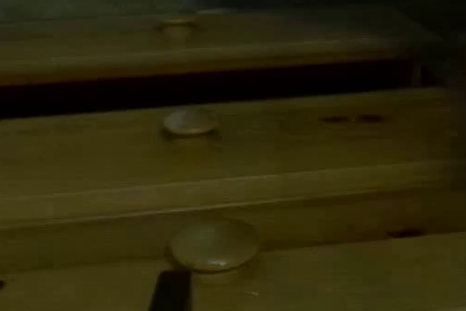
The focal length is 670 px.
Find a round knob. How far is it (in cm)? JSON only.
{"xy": [213, 247], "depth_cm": 33.3}
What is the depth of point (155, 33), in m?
0.71
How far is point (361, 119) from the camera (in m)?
0.55
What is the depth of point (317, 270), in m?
0.33
